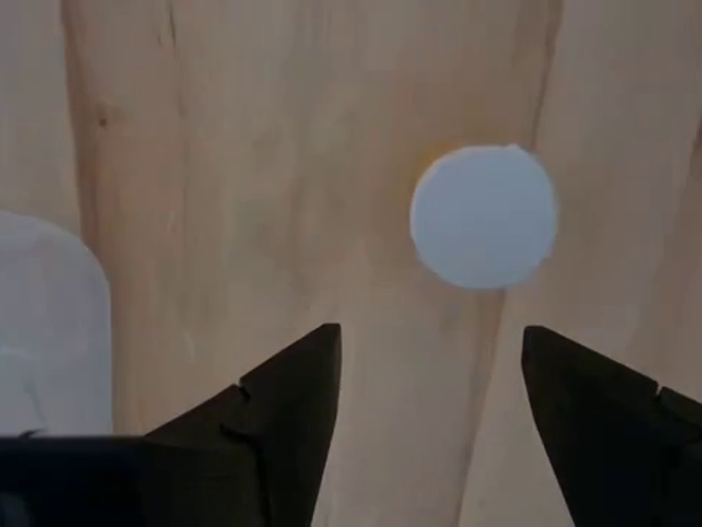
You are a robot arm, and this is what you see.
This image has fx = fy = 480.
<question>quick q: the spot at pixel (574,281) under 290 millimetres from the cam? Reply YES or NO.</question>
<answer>YES</answer>
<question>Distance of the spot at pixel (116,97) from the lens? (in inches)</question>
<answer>~5.7 inches</answer>
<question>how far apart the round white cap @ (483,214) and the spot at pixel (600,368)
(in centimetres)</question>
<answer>~3.4 centimetres</answer>
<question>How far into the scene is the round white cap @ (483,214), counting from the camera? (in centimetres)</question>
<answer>~8.4 centimetres</answer>
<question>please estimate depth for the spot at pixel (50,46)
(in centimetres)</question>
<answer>~14.3 centimetres</answer>
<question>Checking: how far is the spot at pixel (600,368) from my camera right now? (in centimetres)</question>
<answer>~7.8 centimetres</answer>
